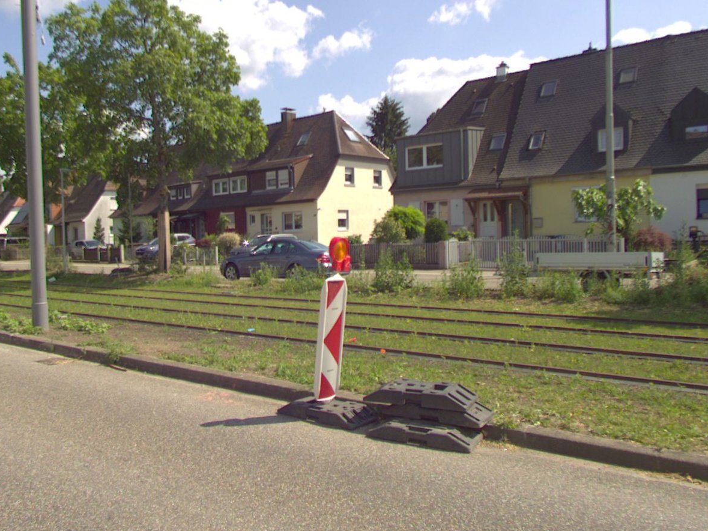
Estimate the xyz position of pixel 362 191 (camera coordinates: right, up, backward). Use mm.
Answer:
(446, 4618, -38698)

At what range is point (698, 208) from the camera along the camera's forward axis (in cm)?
2520

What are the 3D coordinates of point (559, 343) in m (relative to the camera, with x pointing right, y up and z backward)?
(2.98, -1.11, -9.36)

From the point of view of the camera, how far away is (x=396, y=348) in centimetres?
923

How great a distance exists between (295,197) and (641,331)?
92.1ft

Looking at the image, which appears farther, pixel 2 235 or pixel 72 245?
pixel 2 235

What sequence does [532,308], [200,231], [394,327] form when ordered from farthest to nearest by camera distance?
1. [200,231]
2. [532,308]
3. [394,327]

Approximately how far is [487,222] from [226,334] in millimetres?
21252

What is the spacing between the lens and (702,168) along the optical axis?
962 inches

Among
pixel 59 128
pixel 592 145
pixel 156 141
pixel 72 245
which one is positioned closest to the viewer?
pixel 156 141

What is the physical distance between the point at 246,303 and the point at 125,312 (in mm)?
3186

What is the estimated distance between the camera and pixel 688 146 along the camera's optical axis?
25.7 m

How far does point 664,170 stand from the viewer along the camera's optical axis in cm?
2521

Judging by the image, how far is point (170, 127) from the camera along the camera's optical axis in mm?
25585

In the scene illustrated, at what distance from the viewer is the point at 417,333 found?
10.6m

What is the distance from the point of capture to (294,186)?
37198 mm

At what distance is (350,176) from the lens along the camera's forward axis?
125 ft

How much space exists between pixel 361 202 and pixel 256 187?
704 centimetres

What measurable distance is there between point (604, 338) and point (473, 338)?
189 centimetres

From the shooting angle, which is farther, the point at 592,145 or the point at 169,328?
the point at 592,145

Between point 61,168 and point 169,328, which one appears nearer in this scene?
point 169,328

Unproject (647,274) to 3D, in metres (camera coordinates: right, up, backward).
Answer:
(6.05, -0.18, -13.51)

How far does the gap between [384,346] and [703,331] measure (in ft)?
17.1
